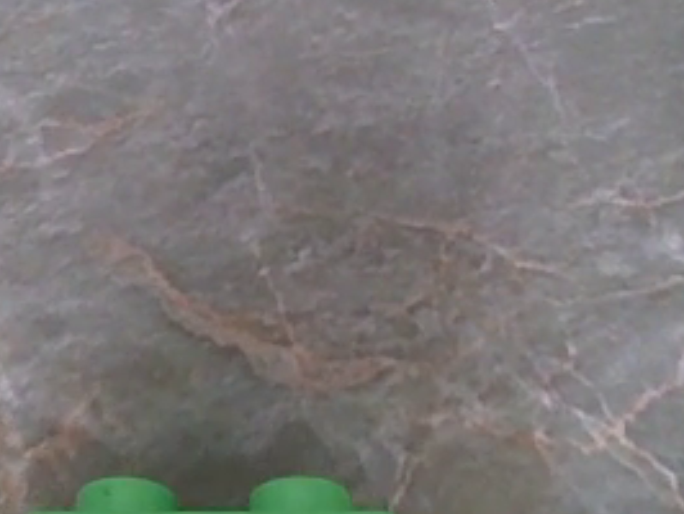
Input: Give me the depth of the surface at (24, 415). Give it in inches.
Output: 4.1 inches
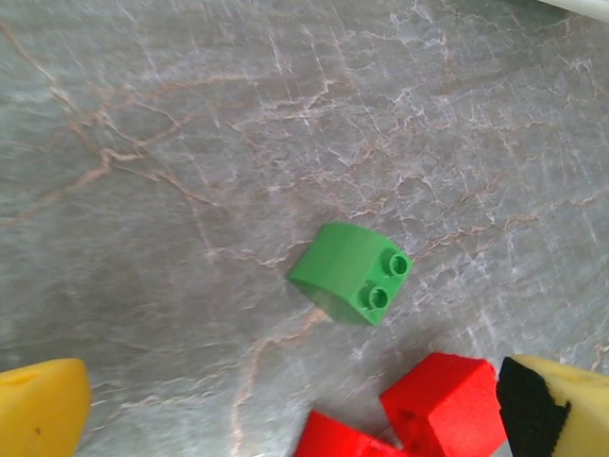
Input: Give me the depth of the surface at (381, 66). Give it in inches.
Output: 8.6 inches
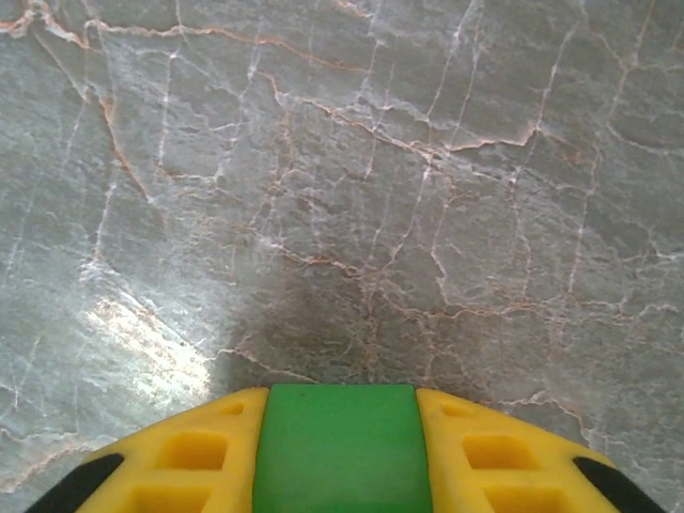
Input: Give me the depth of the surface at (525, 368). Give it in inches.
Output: 3.7 inches
